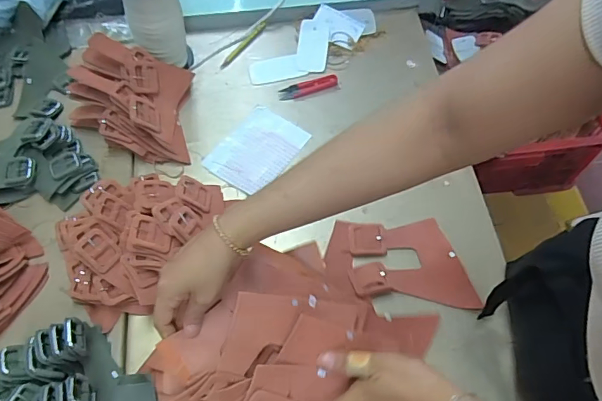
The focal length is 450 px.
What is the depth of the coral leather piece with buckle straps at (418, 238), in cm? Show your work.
Edge pixels: (324, 260), (468, 277)
True size ≈ 20.0 cm
Size in pixels = √((468 − 324)² + (277 − 260)²) = 145 px
Depth = focal length × true size ÷ size in pixels = 450 × 20.0 ÷ 145 = 62.1 cm
